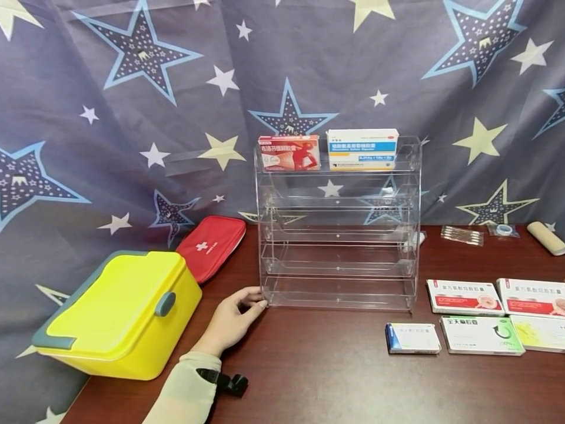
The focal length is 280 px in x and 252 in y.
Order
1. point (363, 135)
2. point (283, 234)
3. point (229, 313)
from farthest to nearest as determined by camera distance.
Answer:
point (283, 234), point (229, 313), point (363, 135)

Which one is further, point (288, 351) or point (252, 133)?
point (252, 133)

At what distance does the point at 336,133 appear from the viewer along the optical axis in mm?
511

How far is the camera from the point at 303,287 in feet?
2.130

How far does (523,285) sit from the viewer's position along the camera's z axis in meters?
0.509

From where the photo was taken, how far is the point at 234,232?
0.800m

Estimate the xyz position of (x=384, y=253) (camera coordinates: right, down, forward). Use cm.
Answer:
(26.6, 11.9, 71.3)

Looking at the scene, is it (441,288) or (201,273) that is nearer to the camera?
(441,288)

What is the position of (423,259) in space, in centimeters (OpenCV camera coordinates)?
(35.2, 13.1, 67.2)

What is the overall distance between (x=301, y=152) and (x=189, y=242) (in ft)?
1.513

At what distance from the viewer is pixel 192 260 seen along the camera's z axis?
75.7 centimetres

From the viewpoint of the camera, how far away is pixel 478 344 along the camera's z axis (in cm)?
46.4

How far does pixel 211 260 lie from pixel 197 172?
0.251 m

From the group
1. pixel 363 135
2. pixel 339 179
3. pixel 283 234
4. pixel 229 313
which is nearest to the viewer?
pixel 363 135

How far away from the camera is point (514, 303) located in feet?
1.635

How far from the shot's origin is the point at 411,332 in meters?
0.497

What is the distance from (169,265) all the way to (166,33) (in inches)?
18.92

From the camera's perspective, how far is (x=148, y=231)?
726 mm

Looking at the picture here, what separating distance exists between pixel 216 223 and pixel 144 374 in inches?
16.43

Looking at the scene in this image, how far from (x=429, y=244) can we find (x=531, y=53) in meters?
0.489

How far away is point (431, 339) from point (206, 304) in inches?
18.88

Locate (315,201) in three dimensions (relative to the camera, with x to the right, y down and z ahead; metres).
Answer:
(0.091, -0.031, 0.766)

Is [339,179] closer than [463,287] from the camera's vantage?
No
